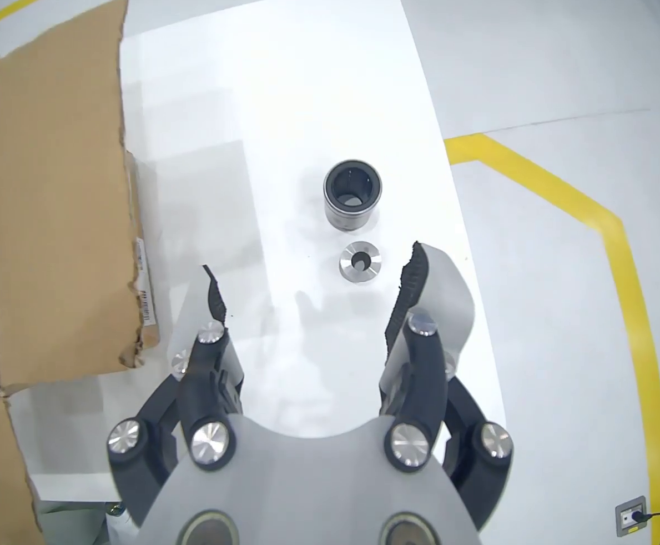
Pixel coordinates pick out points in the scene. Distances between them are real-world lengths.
How long would a straight line from pixel [355, 334] to pixel [47, 322] be?
24.6cm.
what depth is pixel [47, 322] at
13.4cm.
Could you estimate how far pixel [102, 322] is from the camera?
12.9cm.
Between pixel [147, 442] and pixel [355, 334], what's closest to the camera?
Pixel [147, 442].
i need the depth for pixel [232, 371]
9.0cm.
